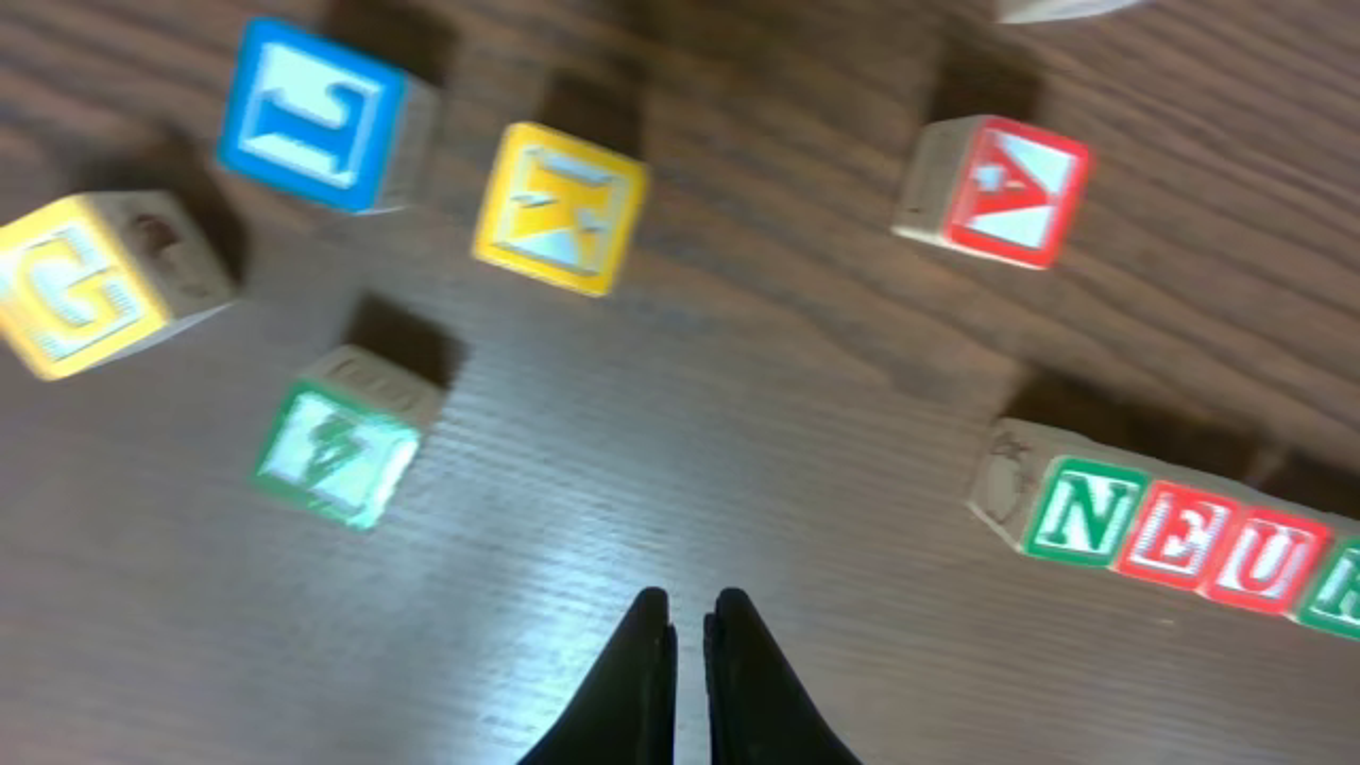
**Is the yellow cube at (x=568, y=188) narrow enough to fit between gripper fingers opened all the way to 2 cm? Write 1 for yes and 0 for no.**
0

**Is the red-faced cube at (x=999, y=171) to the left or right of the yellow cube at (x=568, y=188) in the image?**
right

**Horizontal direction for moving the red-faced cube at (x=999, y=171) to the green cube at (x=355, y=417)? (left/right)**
left

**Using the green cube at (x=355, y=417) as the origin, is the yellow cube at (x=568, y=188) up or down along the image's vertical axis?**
up

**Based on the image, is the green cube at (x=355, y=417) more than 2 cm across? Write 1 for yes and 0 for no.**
1

